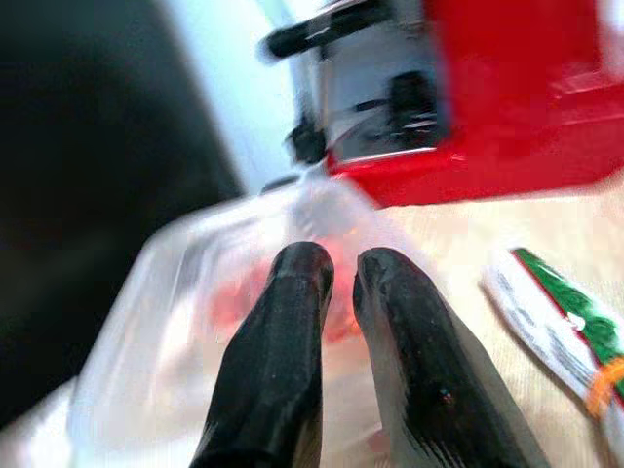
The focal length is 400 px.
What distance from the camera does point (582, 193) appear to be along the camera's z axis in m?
0.266

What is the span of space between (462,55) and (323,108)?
125mm

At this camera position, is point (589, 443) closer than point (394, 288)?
No

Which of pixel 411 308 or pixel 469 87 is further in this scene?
pixel 469 87

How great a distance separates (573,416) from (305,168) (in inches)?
13.20

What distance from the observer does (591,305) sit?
14.7 cm

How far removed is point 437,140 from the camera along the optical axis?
32.7 cm

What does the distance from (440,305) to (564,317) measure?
0.343ft

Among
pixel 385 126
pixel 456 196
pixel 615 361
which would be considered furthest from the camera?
pixel 385 126

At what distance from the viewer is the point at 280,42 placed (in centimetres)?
40.2

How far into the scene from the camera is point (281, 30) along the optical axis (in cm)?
40.1

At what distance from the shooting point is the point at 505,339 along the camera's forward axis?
17.5cm

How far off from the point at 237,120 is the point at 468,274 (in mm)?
491

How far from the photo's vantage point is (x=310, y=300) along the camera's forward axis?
0.231ft

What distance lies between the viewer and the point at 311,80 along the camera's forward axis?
41.3 cm

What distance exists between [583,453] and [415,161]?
0.226 metres

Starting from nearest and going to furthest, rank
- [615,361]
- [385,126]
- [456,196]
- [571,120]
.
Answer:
1. [615,361]
2. [571,120]
3. [456,196]
4. [385,126]

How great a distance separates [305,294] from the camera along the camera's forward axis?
0.072 meters

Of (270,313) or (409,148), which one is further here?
(409,148)

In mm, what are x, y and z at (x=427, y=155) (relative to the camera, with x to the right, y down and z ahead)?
(94, -59, 314)

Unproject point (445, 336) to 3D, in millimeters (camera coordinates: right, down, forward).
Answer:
(21, 17, 62)

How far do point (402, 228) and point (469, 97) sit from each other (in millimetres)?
105

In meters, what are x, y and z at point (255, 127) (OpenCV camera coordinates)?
(-0.085, -0.160, 0.618)
